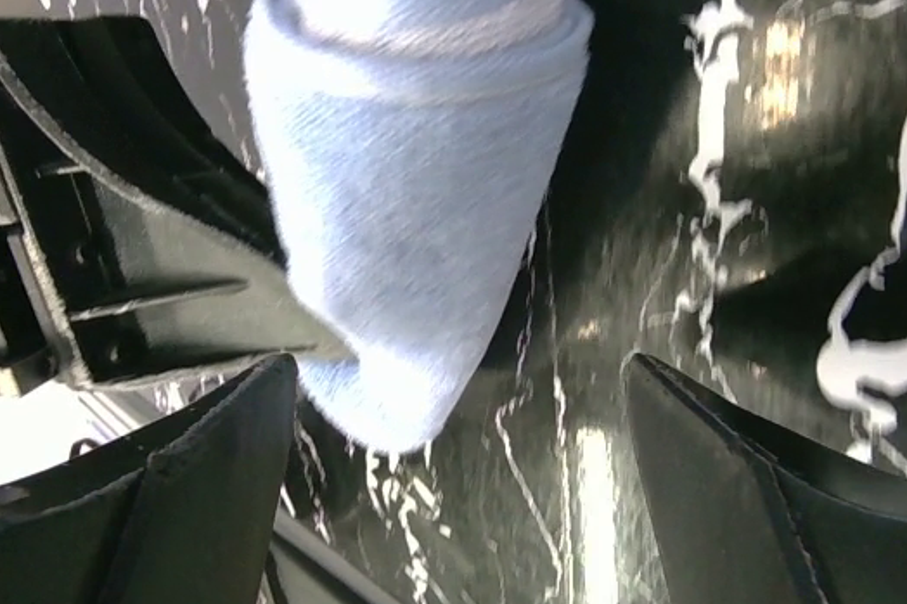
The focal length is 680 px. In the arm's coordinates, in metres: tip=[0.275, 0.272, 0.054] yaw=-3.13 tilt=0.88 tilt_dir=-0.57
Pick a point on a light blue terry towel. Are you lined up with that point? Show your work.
Light blue terry towel: at (416, 64)
Spot straight below the gripper: (577, 310)
Gap right in the picture ≈ -0.001 m
Gap up in the picture ≈ 0.065 m
Picture right, in the arm's axes = (cos(yaw), sin(yaw)) = (cos(-3.13), sin(-3.13)) = (-1.000, -0.012)
Picture up, in the arm's axes = (-sin(yaw), cos(yaw)) = (0.012, -1.000)
Move = gap right × picture right + gap up × picture up = -0.001 × (-1.000, -0.012) + 0.065 × (0.012, -1.000) = (0.002, -0.065) m
Goal = tip + move = (0.275, 0.272) + (0.002, -0.065) = (0.277, 0.207) m
Distance to move = √(0.002² + (-0.065)²) = 0.065 m
Lined up (within 0.02 m)? 0.065 ≥ 0.02, so no
